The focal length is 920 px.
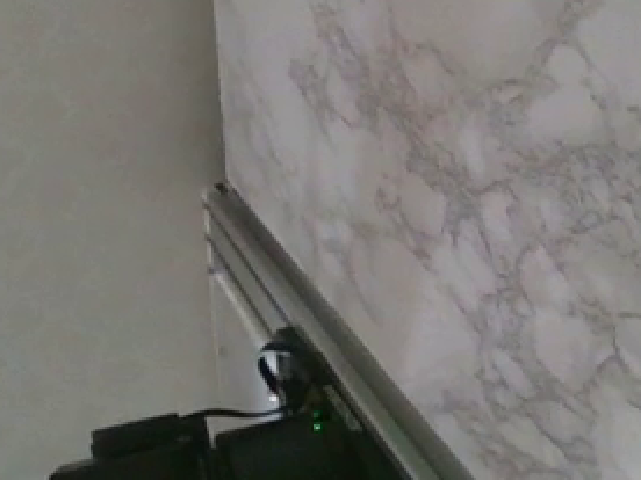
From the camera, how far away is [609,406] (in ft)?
0.822

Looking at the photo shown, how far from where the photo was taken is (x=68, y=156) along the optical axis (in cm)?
69.2

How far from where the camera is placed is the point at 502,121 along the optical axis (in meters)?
0.278

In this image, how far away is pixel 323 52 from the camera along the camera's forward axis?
42.2cm

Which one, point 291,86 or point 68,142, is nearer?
point 291,86

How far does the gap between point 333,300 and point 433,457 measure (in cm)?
11.5

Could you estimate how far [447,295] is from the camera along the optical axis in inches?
13.35

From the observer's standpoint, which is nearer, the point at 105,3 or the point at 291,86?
the point at 291,86

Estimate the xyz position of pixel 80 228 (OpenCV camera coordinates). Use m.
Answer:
(-0.187, -0.009, 0.717)

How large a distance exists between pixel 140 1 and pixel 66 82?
81 millimetres

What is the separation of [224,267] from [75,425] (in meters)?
0.200

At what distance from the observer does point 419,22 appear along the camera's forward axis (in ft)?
1.053

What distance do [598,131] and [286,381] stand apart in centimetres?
33.1

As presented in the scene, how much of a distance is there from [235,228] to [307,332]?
0.511ft

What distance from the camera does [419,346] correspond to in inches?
14.67

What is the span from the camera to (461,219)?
1.042 feet

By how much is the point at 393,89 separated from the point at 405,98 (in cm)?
1.2

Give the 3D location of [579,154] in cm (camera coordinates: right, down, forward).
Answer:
(6.9, -2.3, 24.3)

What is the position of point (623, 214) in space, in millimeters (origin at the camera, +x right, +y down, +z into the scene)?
(77, -7, 230)

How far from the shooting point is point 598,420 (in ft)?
0.842
